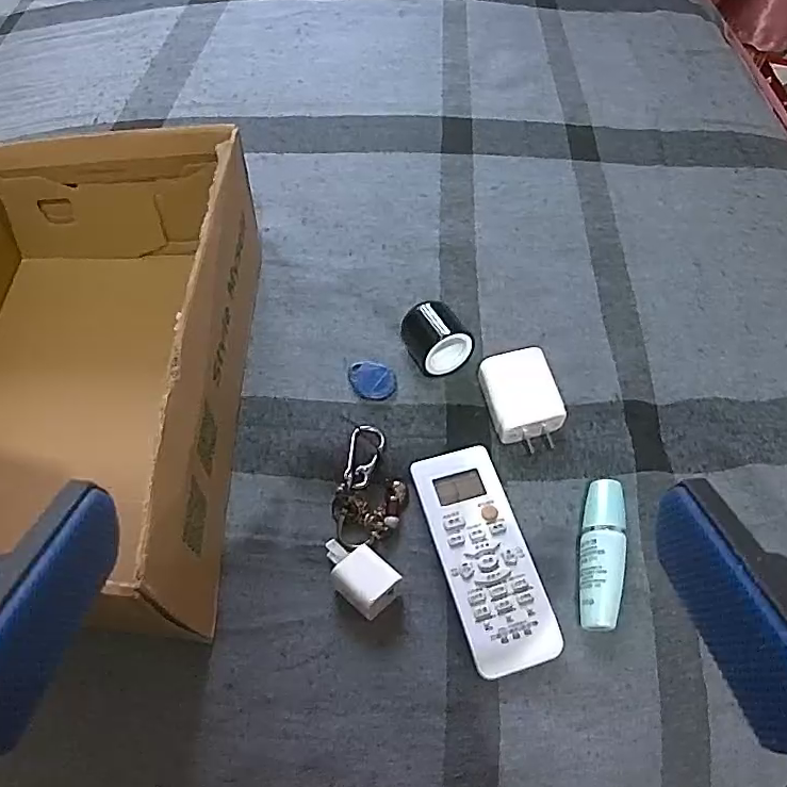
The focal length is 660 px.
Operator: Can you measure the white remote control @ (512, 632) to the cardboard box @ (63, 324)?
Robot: Approximately 0.369 m
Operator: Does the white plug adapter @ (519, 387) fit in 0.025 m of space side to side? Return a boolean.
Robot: False
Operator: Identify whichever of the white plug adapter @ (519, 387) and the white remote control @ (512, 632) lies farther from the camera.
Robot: The white plug adapter
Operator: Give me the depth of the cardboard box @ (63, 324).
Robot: Approximately 0.445 m
